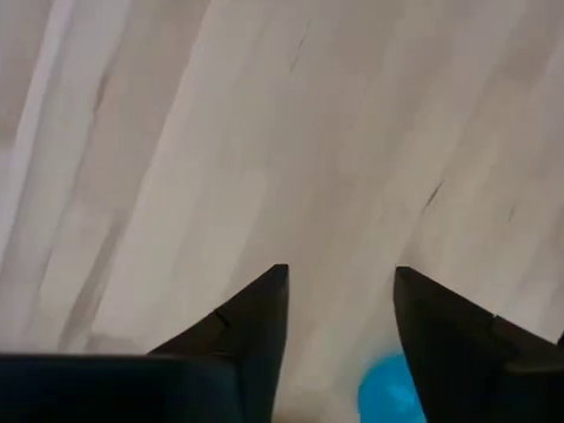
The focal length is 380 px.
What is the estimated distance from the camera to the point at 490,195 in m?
0.357

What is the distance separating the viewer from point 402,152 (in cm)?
33.3

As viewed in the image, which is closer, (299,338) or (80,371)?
(80,371)

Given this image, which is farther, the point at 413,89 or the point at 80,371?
the point at 413,89

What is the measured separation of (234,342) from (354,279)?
30.6 centimetres

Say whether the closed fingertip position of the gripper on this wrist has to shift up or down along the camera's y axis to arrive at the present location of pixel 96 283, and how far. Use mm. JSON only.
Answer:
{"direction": "down", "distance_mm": 40}

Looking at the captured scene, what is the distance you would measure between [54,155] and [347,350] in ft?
1.008

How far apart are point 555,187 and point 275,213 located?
286 millimetres

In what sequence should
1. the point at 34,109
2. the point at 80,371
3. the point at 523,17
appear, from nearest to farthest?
the point at 80,371 → the point at 34,109 → the point at 523,17

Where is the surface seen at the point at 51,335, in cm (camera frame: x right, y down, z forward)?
(-19.2, 10.4, 32.6)

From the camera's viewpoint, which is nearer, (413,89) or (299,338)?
(413,89)

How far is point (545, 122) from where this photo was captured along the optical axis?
0.347 meters

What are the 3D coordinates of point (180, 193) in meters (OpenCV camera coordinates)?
(-0.082, -0.015, 0.315)

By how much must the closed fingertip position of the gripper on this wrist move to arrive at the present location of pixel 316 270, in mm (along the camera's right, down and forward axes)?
(15, 34, 239)

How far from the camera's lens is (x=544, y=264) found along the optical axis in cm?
38.7

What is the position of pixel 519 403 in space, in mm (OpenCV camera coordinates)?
(33, 27, 51)

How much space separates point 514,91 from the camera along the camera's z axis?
1.100ft

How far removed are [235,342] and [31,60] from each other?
304mm

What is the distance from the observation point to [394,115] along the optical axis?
0.324 metres

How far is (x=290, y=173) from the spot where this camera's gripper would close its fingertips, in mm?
221

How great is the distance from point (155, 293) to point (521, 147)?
36.2cm

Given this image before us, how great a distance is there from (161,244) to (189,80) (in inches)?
5.28

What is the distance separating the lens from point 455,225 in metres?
0.359

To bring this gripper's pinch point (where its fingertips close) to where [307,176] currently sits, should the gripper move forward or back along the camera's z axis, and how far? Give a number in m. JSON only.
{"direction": "forward", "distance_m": 0.218}

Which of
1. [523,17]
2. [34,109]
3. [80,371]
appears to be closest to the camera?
[80,371]

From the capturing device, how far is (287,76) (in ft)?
1.001

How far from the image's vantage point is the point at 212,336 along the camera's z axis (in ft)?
0.211
